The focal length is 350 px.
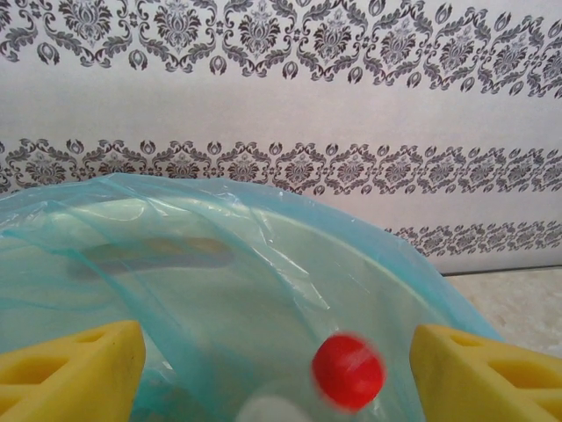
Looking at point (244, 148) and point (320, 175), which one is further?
point (320, 175)

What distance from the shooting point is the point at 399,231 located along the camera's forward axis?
1.581 ft

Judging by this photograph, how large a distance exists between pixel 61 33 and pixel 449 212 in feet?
1.543

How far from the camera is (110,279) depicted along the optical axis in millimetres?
173

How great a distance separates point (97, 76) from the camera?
0.260m

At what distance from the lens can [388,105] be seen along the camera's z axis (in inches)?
13.07

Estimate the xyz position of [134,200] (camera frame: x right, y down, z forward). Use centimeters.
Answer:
(-6.4, -0.6, 15.7)

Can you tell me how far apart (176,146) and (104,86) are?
0.076 meters

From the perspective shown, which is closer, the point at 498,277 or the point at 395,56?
the point at 395,56

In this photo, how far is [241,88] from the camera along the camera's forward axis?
29.0 centimetres

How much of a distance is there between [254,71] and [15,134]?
0.202 m

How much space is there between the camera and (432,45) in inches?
11.65

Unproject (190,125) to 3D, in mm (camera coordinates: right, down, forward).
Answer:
(-75, -78, 305)

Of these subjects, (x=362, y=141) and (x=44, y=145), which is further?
(x=362, y=141)

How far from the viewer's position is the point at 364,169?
384mm

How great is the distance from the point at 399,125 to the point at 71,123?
0.303 metres

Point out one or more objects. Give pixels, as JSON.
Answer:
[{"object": "blue-green bag", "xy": [220, 264]}, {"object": "red cap", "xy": [349, 371]}]

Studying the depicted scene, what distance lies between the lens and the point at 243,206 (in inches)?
6.48
